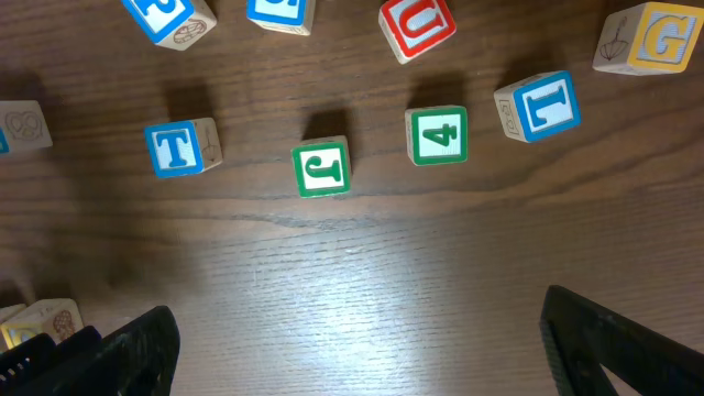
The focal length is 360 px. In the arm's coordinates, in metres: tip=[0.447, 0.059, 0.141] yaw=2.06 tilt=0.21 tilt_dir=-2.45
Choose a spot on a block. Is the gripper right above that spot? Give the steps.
Block: at (651, 32)
Spot straight below the gripper: (359, 200)
Offset right in the picture ≈ 0.147 m
Offset up in the picture ≈ 0.099 m
Picture right, in the arm's axes = (cos(yaw), sin(yaw)) = (cos(2.06), sin(2.06)) = (-0.470, 0.883)
Picture up, in the arm's axes = (-sin(yaw), cos(yaw)) = (-0.883, -0.470)
Move = offset right · picture right + offset up · picture up = 0.147 · (-0.470, 0.883) + 0.099 · (-0.883, -0.470) = (-0.157, 0.083) m
Goal = tip + move = (0.447, 0.059) + (-0.157, 0.083) = (0.290, 0.142) m
Distance to move = √((-0.157)² + 0.083²) = 0.178 m
Lined up (within 0.02 m)? 0.178 ≥ 0.02, so no
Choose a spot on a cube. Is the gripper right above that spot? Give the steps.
Cube: at (536, 102)
Spot straight below the gripper: (359, 200)
Offset right in the picture ≈ 0.094 m
Offset up in the picture ≈ 0.063 m
Picture right, in the arm's axes = (cos(yaw), sin(yaw)) = (cos(2.06), sin(2.06)) = (-0.470, 0.883)
Picture up, in the arm's axes = (-sin(yaw), cos(yaw)) = (-0.883, -0.470)
Move = offset right · picture right + offset up · picture up = 0.094 · (-0.470, 0.883) + 0.063 · (-0.883, -0.470) = (-0.100, 0.053) m
Goal = tip + move = (0.447, 0.059) + (-0.100, 0.053) = (0.347, 0.112) m
Distance to move = √((-0.100)² + 0.053²) = 0.113 m
Lined up (within 0.02 m)? 0.113 ≥ 0.02, so no
